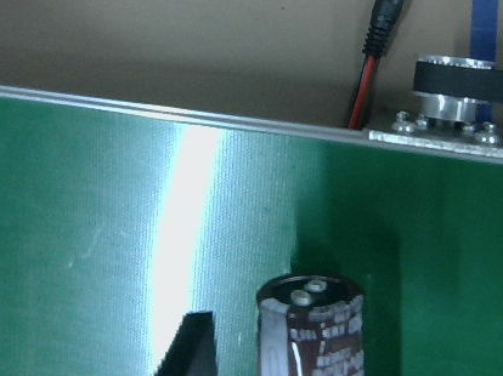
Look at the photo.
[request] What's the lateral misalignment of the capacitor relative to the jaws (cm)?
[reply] 1.4 cm left
